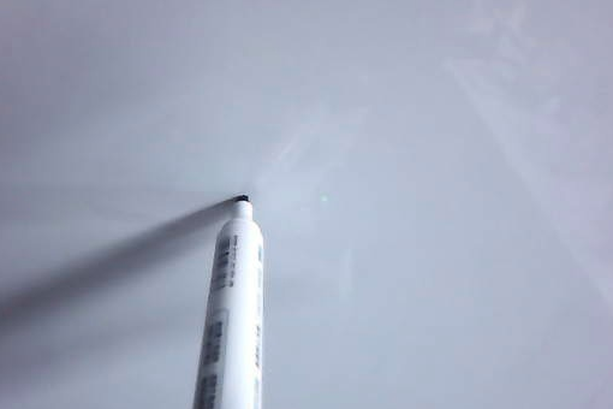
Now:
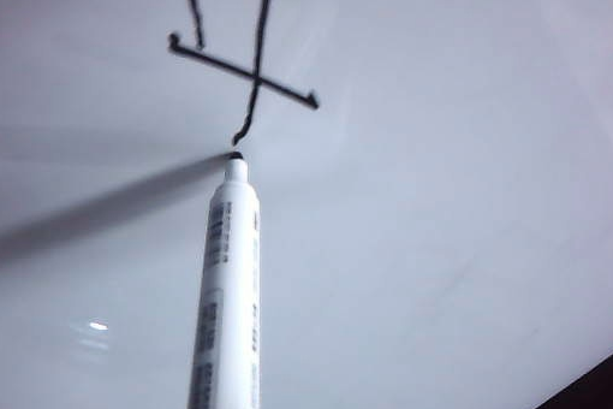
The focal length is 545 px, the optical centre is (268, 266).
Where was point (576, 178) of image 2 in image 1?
[547, 382]
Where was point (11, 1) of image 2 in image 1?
[126, 262]
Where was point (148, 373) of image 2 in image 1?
out of view
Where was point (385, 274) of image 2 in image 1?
out of view
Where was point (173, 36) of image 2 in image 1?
hidden
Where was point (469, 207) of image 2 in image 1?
[467, 401]
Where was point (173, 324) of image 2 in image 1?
out of view
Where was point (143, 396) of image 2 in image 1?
out of view
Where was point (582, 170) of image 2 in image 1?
[551, 376]
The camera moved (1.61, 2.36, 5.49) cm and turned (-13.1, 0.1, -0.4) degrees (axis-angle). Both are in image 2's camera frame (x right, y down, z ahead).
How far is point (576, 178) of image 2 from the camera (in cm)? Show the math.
Same point in image 1: (547, 382)
Lens distortion: small
Without the rotation = (547, 382) rotated by (13.1, -0.1, 0.4) degrees = (539, 258)
Shift in y = 258 − 178 = 80 px
Pixels from centre = 258 − 266 = -8 px
Depth = (focal length × move down − pixels from centre × move ahead) ÷ shift = (545 × 2.36 − (-8) × 5.49) ÷ 80 = (1286.2 − (-43.92)) ÷ 80 = 1330.12 ÷ 80 = 16.6 cm
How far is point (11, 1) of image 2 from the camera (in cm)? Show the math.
Same point in image 1: (126, 262)
Lens distortion: small
Without the rotation = (126, 262) rotated by (13.1, -0.1, 0.4) degrees = (121, 134)
Shift in y = 134 − 1 = 133 px
Pixels from centre = 134 − 266 = -132 px
Depth = (focal length × move down − pixels from centre × move ahead) ÷ shift = (545 × 2.36 − (-132) × 5.49) ÷ 133 = (1286.2 − (-724.68)) ÷ 133 = 2010.88 ÷ 133 = 15.1 cm
